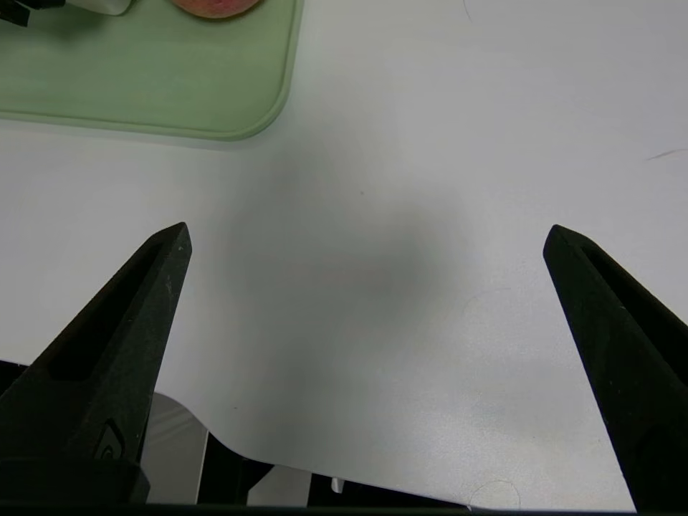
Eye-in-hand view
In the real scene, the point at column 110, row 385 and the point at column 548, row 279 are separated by twenty-two centimetres, point to point.
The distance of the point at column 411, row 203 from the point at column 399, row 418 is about eleven centimetres.
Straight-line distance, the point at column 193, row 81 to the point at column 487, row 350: twenty-two centimetres.
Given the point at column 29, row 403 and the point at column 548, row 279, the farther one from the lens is the point at column 548, row 279.
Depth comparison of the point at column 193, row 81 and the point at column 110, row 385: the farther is the point at column 193, row 81.
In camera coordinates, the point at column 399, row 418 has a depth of twenty-four centimetres.
